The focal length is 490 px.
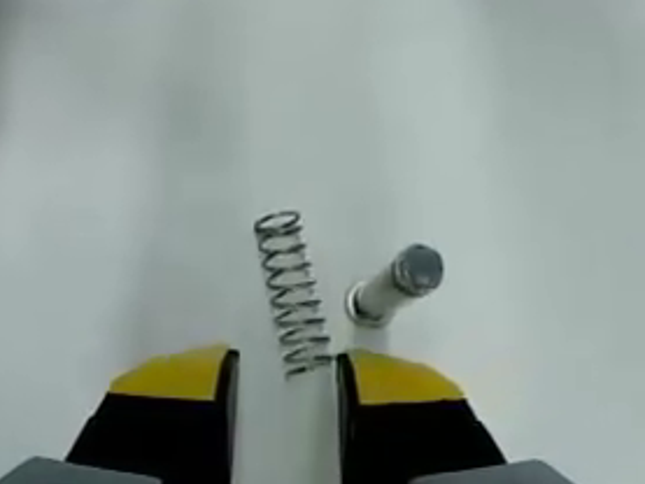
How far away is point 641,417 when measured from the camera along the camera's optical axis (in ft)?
0.534

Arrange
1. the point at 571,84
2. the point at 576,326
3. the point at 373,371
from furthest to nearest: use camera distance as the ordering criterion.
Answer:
the point at 571,84
the point at 576,326
the point at 373,371

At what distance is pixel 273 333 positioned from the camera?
16.0 cm

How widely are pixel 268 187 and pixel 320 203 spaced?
19mm

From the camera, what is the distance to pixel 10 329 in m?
0.149

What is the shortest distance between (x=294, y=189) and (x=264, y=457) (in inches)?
3.67

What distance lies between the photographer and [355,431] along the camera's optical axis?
8.3 cm

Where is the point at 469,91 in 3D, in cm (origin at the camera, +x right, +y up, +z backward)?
(6.2, 6.0, -19.3)

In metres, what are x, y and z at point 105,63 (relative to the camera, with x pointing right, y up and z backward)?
(-0.090, 0.071, -0.179)

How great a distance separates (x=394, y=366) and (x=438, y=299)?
0.227 feet

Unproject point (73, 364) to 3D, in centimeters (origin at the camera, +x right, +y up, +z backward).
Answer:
(-8.2, -4.5, -14.9)

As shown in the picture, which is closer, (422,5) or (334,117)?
(334,117)

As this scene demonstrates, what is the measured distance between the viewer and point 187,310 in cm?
15.9

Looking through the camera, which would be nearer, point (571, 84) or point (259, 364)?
point (259, 364)

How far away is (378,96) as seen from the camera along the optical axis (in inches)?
7.39

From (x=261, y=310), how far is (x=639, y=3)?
270 millimetres

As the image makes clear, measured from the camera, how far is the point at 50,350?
0.149 m

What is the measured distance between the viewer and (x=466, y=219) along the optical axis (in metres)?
0.178

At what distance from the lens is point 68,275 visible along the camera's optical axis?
0.157 m

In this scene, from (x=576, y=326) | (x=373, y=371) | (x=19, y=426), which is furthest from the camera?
(x=576, y=326)

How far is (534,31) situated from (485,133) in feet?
0.230

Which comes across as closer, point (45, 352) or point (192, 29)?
point (45, 352)

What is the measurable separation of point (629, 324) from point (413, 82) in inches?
5.38
